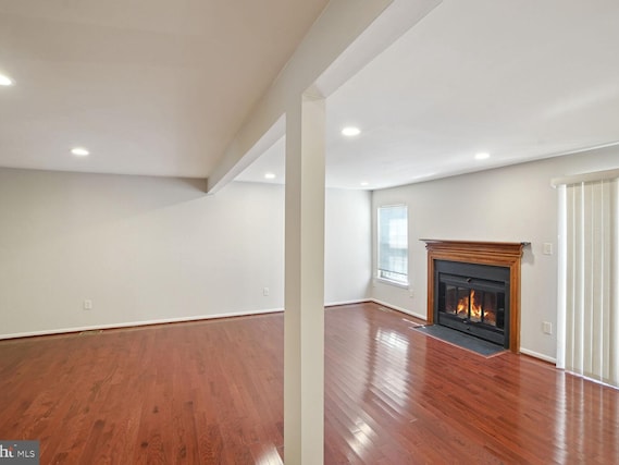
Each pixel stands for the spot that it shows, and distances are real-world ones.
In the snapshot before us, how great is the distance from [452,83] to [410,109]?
41cm

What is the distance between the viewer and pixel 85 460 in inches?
76.4

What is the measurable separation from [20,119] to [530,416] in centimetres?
460

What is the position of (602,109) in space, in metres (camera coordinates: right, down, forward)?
(2.02, -0.85, 2.05)

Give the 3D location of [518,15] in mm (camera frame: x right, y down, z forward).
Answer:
(805, -834, 1144)

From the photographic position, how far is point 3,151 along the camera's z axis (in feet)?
10.8

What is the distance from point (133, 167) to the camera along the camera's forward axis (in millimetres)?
4106

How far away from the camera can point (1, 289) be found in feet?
13.5

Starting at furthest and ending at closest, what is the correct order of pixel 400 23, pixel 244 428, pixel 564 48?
pixel 244 428 > pixel 564 48 > pixel 400 23

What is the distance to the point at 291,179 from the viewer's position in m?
1.49

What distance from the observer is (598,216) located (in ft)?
9.91

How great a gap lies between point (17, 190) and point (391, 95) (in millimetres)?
5100

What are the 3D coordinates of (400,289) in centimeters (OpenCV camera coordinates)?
(173, 107, 564)

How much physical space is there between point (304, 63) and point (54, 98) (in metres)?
1.70

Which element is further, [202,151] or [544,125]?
[202,151]

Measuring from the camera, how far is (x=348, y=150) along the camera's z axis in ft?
10.5

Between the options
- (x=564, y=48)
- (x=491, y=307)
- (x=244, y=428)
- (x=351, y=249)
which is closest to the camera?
(x=564, y=48)

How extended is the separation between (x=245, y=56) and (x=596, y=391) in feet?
13.4

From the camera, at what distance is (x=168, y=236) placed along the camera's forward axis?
4906mm

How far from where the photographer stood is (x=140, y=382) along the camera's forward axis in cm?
296

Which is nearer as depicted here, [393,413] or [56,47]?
[56,47]

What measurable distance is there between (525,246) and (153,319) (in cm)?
544

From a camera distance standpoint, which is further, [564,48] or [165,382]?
[165,382]
